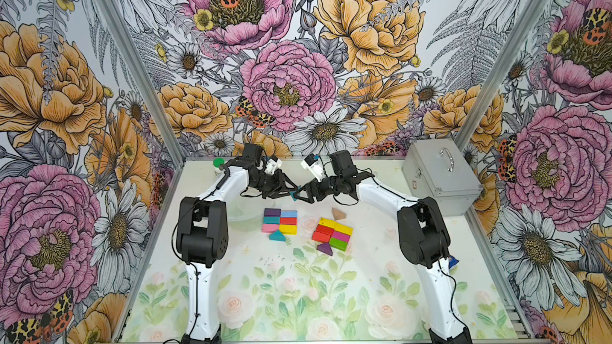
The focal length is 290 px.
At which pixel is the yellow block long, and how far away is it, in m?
(330, 223), 1.024 m
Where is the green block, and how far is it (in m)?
(340, 244), 0.976 m
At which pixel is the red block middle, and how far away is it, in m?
(316, 235), 0.989 m
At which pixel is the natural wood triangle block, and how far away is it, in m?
(338, 214), 1.040 m
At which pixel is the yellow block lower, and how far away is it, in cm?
(287, 229), 99.9 cm
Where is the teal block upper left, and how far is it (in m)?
(277, 235), 0.987 m
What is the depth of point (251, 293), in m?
0.87
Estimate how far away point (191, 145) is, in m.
1.23
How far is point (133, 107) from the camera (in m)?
0.95
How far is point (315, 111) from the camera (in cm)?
110.0
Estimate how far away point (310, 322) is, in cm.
81.9
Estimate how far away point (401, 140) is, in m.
1.22
